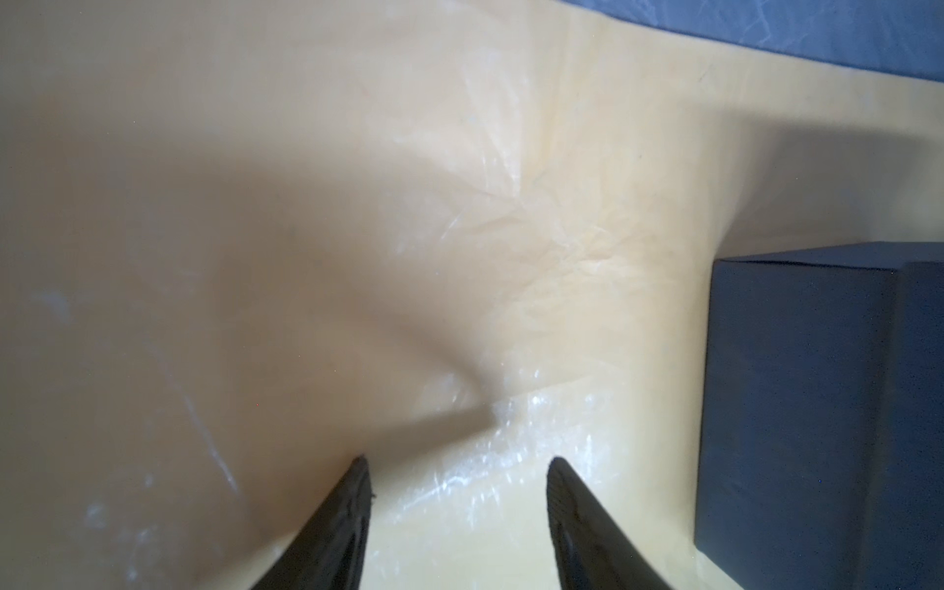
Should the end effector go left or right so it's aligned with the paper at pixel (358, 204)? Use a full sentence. To grasp the paper at pixel (358, 204), the jaws have to slide left.
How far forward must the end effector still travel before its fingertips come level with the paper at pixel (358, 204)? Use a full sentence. Measured along the approach axis, the fingertips are short of the paper at pixel (358, 204) by 0.025 meters.
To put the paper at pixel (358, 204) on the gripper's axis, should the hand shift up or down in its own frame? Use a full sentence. In the gripper frame, the vertical direction toward the paper at pixel (358, 204) is up.
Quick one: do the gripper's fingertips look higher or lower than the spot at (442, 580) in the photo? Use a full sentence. The gripper's fingertips are higher in the photo.
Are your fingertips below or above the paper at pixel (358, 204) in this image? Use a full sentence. In the image, the fingertips are below the paper at pixel (358, 204).
